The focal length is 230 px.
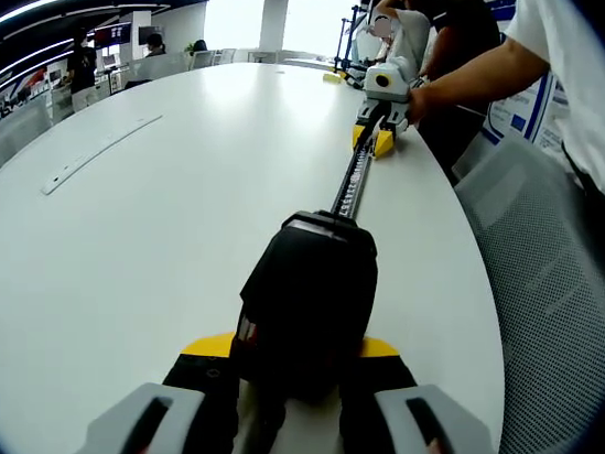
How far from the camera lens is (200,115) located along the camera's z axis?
399mm

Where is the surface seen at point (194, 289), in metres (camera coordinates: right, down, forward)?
(-0.074, 0.043, 0.144)

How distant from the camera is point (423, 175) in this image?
1.096 ft

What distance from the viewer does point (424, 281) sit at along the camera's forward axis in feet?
0.589

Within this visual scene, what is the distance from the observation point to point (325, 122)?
436mm

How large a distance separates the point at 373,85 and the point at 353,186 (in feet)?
0.727

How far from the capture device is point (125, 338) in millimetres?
105

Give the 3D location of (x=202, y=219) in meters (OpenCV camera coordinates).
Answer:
(-0.089, -0.007, 0.193)

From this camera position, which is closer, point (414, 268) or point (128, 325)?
point (128, 325)

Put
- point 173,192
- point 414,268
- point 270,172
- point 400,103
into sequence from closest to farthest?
point 414,268
point 173,192
point 270,172
point 400,103

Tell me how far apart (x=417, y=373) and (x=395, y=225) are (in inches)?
5.81

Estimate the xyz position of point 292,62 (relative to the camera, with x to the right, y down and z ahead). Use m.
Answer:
(-0.140, -2.377, 2.755)

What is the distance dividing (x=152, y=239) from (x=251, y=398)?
145 millimetres

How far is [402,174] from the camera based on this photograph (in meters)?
0.319

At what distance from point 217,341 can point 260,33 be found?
5.788 metres

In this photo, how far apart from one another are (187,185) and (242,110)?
0.290 metres

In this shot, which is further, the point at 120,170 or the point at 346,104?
the point at 346,104

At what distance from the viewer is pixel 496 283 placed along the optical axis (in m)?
0.207

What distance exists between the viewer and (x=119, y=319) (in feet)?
0.371

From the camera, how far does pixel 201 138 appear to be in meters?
0.315

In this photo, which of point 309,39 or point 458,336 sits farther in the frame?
point 309,39

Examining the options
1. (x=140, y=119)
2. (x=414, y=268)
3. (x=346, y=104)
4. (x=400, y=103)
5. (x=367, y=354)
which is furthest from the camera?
(x=346, y=104)

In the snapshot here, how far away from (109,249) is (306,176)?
0.222 meters
